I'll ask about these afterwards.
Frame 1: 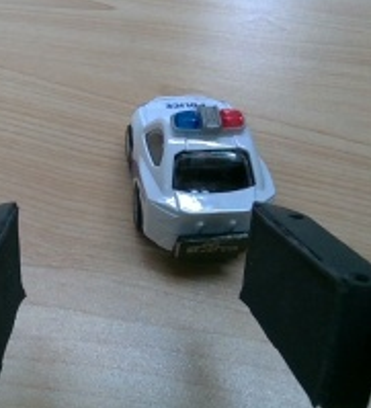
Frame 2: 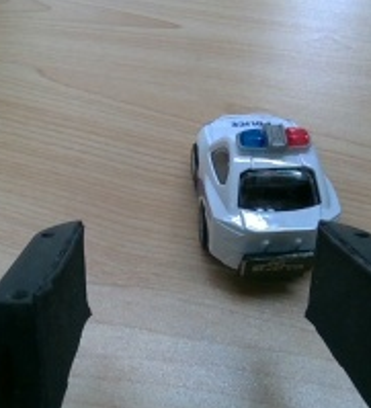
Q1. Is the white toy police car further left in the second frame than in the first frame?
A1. No

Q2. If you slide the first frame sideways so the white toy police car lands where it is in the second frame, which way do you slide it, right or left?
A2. Right

